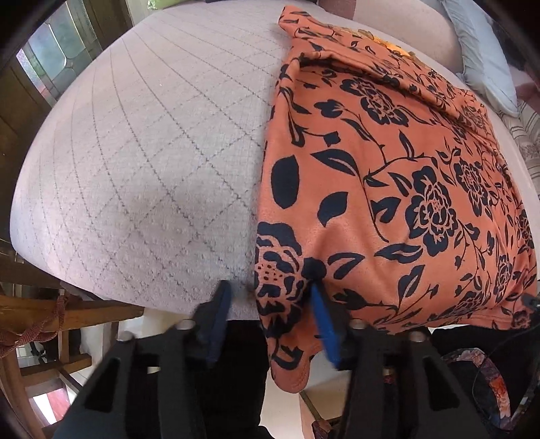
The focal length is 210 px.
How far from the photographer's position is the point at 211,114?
0.148 m

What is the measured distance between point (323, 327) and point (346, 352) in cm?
2.0

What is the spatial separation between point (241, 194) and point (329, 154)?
2.51 inches

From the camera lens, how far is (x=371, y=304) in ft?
0.376

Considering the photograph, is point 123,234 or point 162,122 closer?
point 123,234

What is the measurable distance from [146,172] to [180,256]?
2.83 inches

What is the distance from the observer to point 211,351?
0.211 ft

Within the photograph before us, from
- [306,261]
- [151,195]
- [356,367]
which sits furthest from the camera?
[151,195]

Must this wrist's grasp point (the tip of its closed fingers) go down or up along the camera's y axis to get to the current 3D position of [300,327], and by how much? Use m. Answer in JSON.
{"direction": "down", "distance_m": 0.022}

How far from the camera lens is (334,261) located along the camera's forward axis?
0.113 m

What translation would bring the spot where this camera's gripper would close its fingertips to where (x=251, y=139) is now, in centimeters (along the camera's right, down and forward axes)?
(-1.3, -10.4, 1.3)

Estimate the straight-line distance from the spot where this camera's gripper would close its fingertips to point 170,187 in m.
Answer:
0.096

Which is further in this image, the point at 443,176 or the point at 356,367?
the point at 443,176

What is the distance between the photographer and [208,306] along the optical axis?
3.46 inches

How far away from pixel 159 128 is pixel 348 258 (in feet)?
0.579

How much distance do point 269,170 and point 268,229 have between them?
0.033m

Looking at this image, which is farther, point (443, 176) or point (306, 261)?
point (443, 176)

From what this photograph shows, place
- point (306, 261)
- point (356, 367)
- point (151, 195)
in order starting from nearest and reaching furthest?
point (356, 367), point (306, 261), point (151, 195)

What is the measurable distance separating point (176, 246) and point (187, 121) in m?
0.103

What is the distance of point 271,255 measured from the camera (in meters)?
0.109

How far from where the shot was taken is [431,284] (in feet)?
0.375

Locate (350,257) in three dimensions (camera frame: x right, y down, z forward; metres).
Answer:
(0.047, 0.015, 0.112)

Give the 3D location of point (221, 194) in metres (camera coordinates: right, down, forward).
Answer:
(-0.031, -0.025, 0.133)

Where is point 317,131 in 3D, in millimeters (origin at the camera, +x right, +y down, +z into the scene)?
(34, -71, 132)

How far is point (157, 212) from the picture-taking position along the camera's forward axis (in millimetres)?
129

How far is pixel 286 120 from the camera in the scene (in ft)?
0.415

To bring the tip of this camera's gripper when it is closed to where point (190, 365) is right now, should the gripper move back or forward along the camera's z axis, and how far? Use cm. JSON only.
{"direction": "back", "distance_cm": 7.1}
